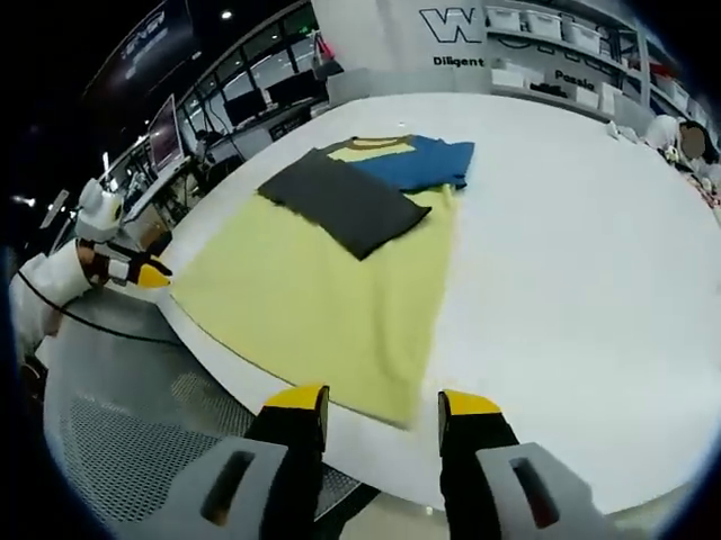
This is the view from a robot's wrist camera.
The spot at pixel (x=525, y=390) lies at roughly 6.1 in from the camera.
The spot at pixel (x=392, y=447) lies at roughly 5.7 in from the camera.
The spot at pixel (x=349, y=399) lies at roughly 7.2 in from the camera.
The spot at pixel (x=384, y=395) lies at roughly 7.1 in from the camera.
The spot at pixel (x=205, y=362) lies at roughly 9.0 in from the camera.
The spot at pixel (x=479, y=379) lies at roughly 6.9 in from the camera.
